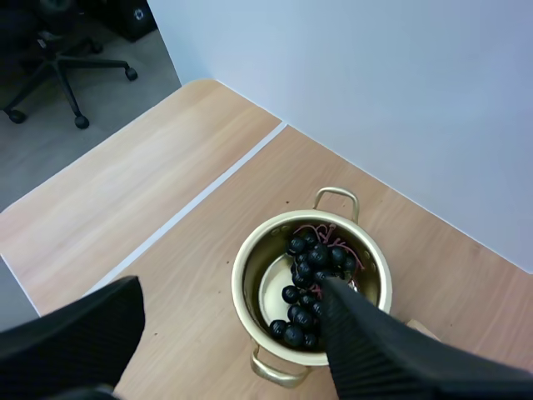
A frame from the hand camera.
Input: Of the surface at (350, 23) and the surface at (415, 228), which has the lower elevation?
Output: the surface at (415, 228)
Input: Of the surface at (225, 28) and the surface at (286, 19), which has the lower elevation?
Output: the surface at (225, 28)
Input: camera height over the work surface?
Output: 15.9 in
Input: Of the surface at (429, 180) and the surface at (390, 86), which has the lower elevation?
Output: the surface at (429, 180)
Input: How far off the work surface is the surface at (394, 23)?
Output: 8.8 in
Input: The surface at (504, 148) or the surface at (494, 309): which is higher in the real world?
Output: the surface at (504, 148)
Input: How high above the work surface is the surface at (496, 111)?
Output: 7.2 in
